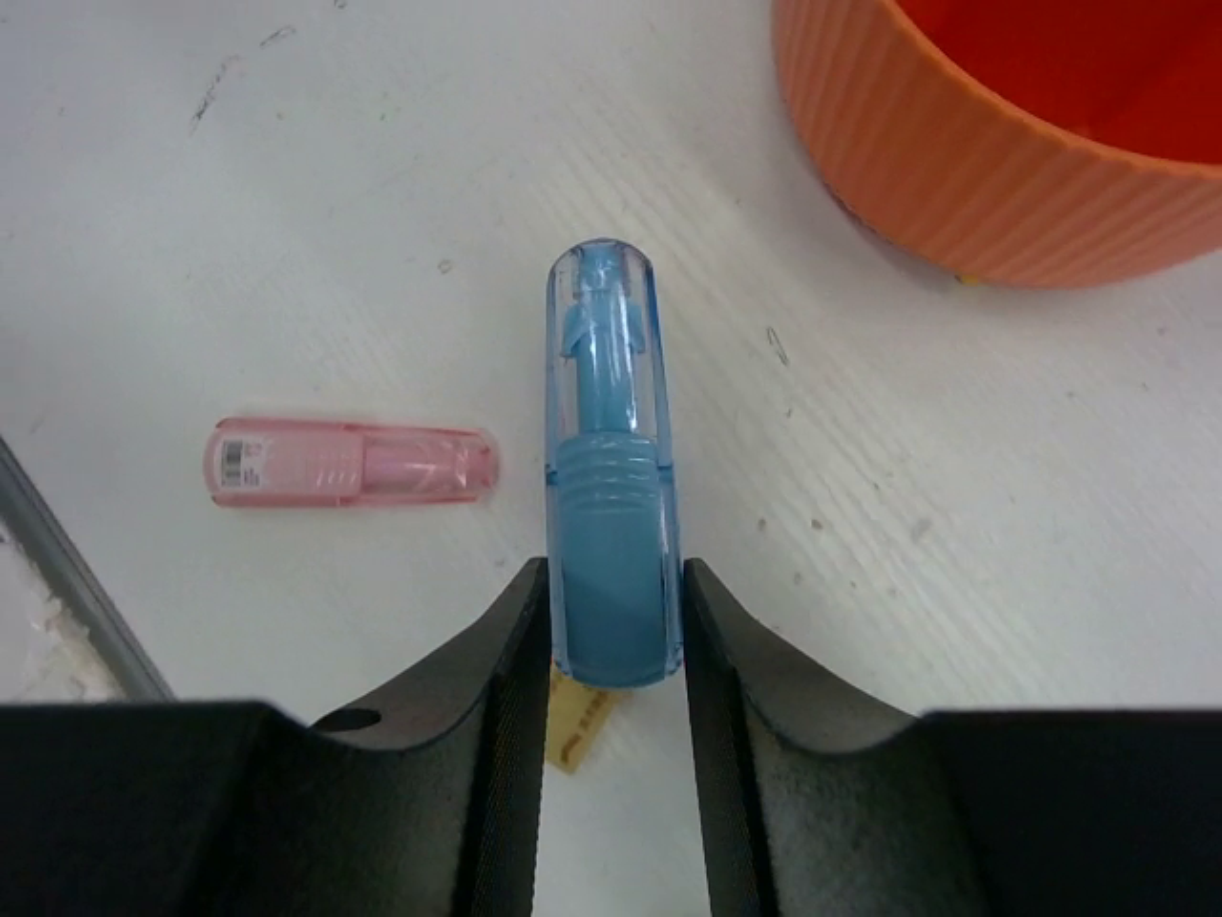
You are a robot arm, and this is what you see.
I'm curious how wide the blue capsule at (611, 478) is. [m]
Answer: 0.024m.
Along whichever side is longest, how long is the blue capsule at (611, 478) in m?
Answer: 0.082m.
If you stretched a string from the orange organiser at (993, 172) straight to the blue capsule at (611, 478), how long would it be in m?
Answer: 0.093m.
